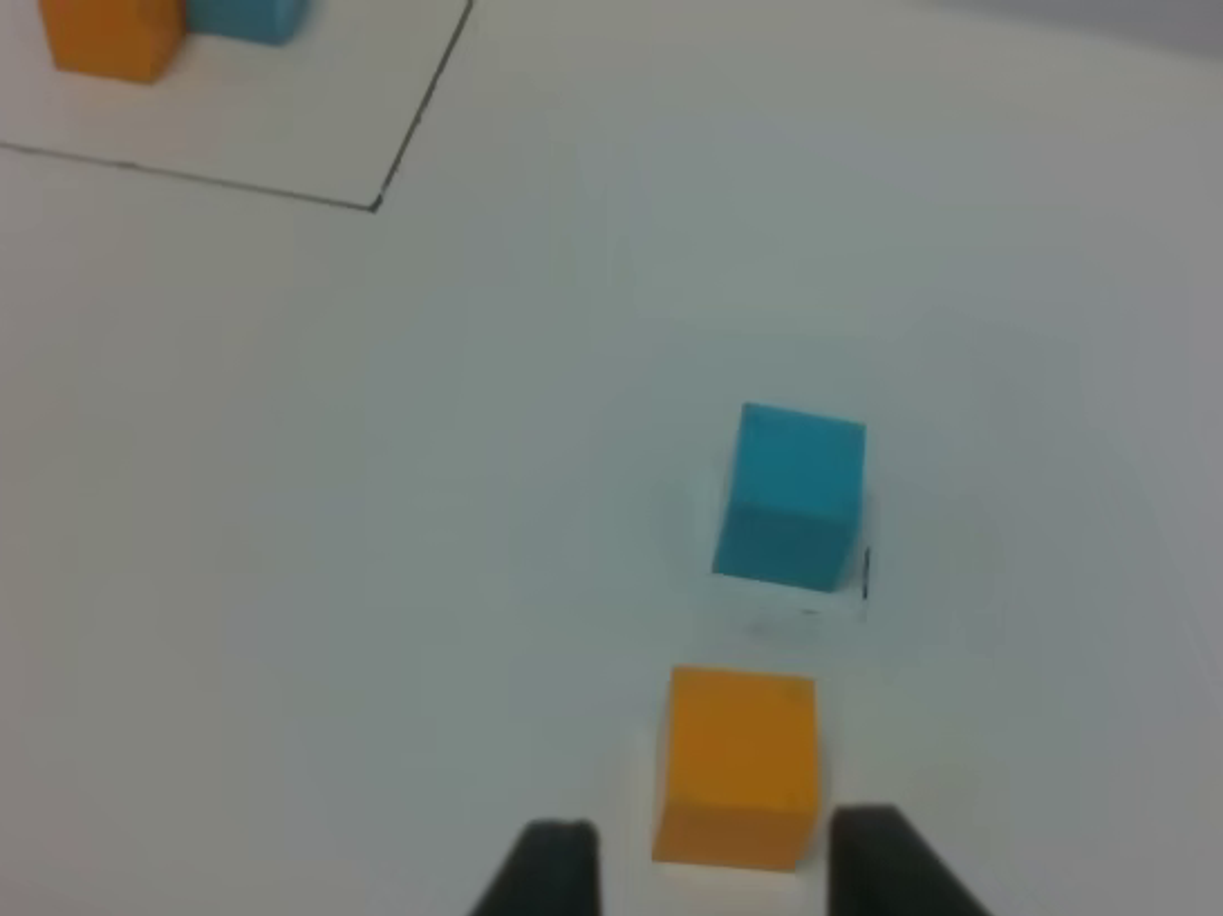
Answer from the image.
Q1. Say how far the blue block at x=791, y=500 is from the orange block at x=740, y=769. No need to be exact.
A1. 0.10 meters.

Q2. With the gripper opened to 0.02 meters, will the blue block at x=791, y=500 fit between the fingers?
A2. No.

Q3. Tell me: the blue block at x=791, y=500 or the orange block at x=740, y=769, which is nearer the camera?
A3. The orange block.

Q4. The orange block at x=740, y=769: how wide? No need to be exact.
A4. 0.04 meters.

